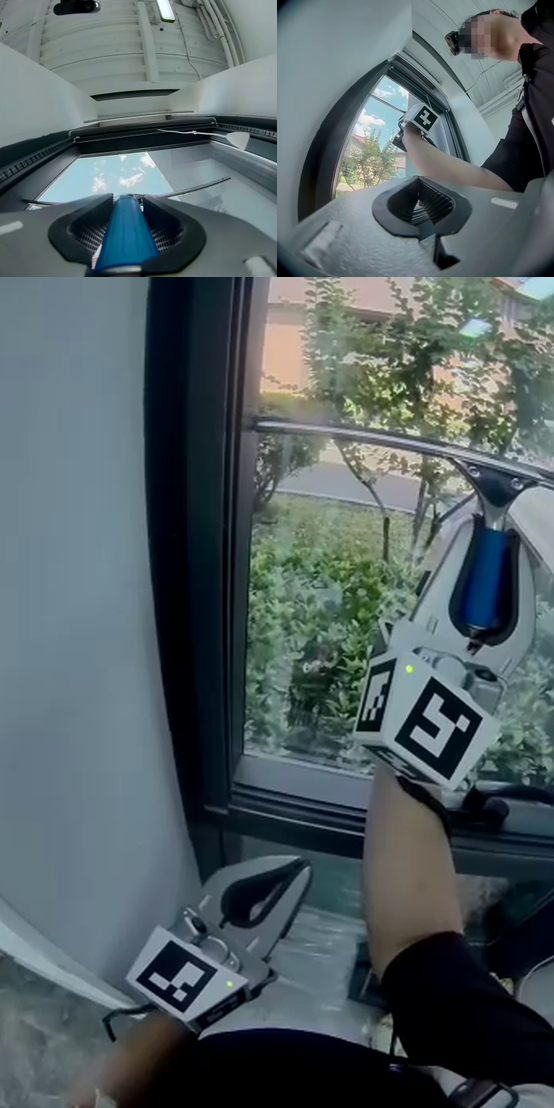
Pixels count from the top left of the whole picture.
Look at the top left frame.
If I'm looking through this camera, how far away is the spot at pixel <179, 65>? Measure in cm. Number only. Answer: 142
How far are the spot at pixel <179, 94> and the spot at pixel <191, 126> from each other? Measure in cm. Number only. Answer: 59
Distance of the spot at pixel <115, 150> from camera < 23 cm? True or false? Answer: false
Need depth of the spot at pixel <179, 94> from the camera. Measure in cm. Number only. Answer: 91
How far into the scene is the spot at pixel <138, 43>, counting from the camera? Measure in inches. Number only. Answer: 50
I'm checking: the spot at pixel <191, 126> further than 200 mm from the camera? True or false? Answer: true
